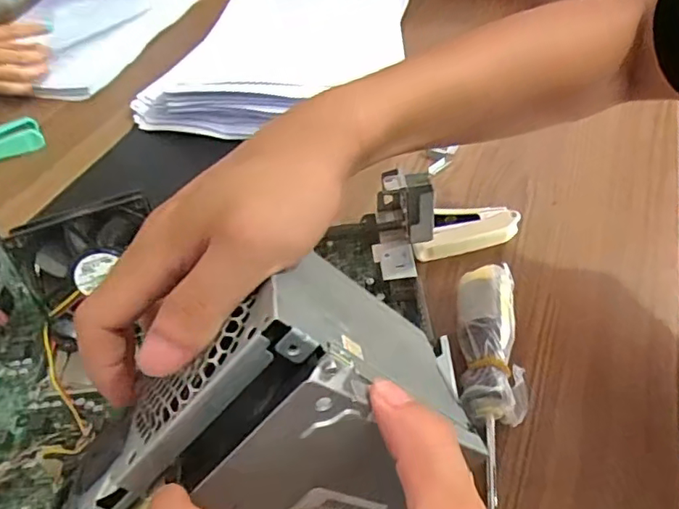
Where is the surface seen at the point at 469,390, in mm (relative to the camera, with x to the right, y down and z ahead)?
(82, 86, 343)

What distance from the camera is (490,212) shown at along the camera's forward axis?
0.463 metres

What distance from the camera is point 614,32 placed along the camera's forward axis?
0.326 m

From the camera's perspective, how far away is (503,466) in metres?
0.323

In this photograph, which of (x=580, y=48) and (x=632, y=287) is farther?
(x=632, y=287)

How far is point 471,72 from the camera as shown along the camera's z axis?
0.282 metres

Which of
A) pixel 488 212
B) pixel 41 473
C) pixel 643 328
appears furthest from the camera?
pixel 488 212

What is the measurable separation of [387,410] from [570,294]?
282 millimetres

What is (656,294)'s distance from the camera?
0.405 meters

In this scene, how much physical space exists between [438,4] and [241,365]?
779mm

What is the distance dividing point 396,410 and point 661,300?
311 millimetres

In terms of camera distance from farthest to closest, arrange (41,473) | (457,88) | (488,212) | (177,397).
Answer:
(488,212), (41,473), (457,88), (177,397)

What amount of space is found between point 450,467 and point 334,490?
0.062 meters

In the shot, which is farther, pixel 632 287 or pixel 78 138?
pixel 78 138

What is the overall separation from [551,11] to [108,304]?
293 millimetres

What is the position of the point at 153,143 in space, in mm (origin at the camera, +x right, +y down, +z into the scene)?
(-203, -121, 618)

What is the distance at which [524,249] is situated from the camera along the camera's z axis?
1.476ft

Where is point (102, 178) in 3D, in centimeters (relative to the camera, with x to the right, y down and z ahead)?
(-24.3, -7.8, 58.5)

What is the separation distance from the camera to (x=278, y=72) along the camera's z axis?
38.90 inches

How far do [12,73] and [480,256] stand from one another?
0.544 metres

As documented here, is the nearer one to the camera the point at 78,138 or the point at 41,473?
the point at 41,473

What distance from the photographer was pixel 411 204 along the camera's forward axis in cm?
39.5

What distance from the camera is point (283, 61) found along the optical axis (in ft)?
3.182
